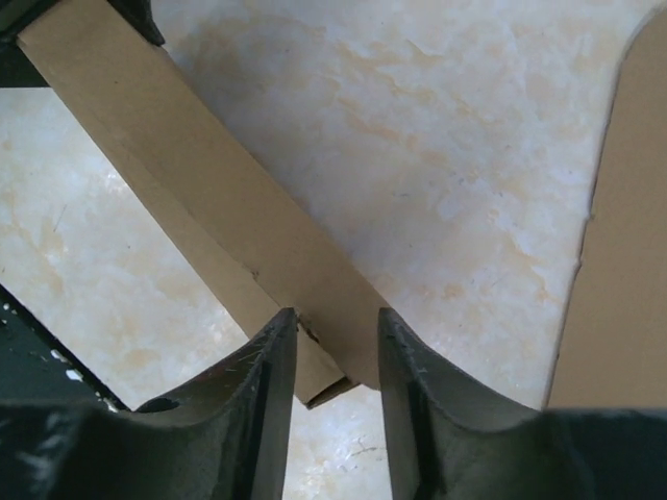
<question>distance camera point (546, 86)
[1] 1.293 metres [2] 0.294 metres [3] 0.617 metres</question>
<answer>[2] 0.294 metres</answer>
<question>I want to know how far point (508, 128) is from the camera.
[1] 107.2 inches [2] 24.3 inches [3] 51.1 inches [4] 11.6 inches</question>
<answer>[4] 11.6 inches</answer>
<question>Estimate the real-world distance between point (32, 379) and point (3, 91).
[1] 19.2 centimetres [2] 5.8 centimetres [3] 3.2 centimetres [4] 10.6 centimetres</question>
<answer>[1] 19.2 centimetres</answer>
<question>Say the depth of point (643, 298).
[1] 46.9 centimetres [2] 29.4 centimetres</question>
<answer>[2] 29.4 centimetres</answer>
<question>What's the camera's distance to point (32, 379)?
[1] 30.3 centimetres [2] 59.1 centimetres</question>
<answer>[1] 30.3 centimetres</answer>
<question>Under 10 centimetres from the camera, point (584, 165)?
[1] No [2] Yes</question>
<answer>[1] No</answer>
